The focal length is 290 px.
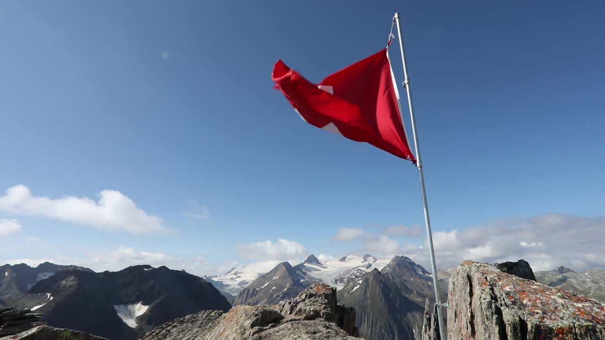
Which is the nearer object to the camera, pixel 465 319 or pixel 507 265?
pixel 465 319

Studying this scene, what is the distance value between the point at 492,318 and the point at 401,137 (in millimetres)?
8029

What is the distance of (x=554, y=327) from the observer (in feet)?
27.6

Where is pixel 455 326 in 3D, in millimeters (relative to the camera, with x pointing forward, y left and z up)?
(13500, -7048, -7200)

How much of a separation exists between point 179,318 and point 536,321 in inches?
1286

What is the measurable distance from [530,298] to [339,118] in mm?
10894

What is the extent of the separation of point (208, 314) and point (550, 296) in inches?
1203

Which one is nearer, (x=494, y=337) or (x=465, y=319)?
(x=494, y=337)

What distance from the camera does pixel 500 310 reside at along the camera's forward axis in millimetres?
9820

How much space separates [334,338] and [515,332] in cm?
644

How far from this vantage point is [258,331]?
46.9 feet

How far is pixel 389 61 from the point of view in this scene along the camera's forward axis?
53.2 feet

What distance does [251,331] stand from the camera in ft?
46.7

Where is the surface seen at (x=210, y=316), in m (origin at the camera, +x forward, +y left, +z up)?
(30.91, 9.72, -15.39)

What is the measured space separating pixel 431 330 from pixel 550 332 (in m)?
60.3

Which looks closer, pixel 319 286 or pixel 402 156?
pixel 402 156

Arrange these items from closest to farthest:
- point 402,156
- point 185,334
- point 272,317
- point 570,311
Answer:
point 570,311 → point 402,156 → point 272,317 → point 185,334

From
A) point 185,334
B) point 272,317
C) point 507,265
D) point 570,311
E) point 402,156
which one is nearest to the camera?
point 570,311

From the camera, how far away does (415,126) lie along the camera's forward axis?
1311cm

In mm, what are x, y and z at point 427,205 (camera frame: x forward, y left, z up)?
(12602, -5342, -1531)

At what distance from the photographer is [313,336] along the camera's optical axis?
1245cm

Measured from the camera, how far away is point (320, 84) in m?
16.3

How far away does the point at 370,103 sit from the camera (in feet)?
52.9
